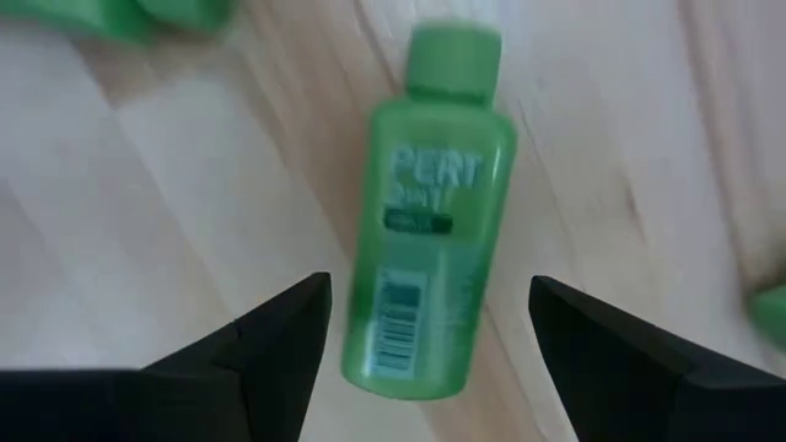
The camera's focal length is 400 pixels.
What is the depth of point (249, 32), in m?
0.11
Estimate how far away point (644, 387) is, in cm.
6.4
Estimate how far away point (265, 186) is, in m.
0.12
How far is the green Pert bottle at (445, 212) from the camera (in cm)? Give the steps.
True span ≈ 3.4 cm
Endpoints: (364, 202), (500, 219)
Apparent span = √((500 - 364)² + (219 - 202)²) = 137 px
Depth = focal length × true span / apparent span = 400 × 3.4 / 137 = 9.9 cm
